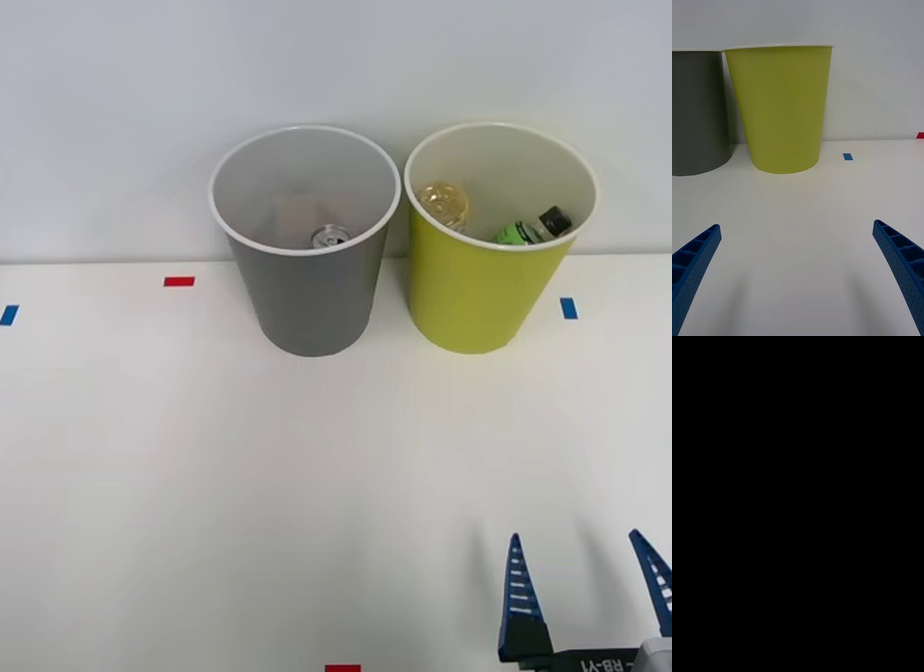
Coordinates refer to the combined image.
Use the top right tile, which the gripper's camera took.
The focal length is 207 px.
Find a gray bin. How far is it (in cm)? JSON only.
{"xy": [696, 113], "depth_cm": 37.7}
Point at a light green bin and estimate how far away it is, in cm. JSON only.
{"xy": [781, 107], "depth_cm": 35.3}
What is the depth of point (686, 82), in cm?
34.4
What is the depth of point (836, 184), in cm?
38.9
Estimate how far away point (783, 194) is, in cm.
36.5
